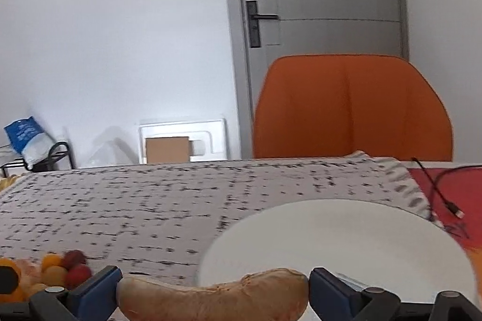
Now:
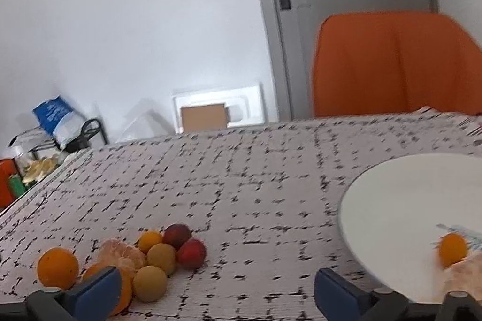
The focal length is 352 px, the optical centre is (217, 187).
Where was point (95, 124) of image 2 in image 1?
[63, 147]
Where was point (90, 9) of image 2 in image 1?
[68, 33]
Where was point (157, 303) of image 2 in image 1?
hidden
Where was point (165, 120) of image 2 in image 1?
[130, 149]
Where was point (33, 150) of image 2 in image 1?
[3, 167]
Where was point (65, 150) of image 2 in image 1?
[32, 170]
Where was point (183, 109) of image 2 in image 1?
[148, 139]
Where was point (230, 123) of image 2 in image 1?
[192, 156]
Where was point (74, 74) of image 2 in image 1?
[47, 96]
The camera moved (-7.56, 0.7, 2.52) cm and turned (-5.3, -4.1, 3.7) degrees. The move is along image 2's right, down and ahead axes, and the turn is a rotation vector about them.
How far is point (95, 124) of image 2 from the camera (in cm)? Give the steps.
Same point in image 1: (63, 147)
Lens distortion: too large to triangulate
Estimated depth ≈ 191.9 cm
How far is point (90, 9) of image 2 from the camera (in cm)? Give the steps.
Same point in image 1: (68, 33)
Lens distortion: too large to triangulate
Estimated depth ≈ 161.7 cm
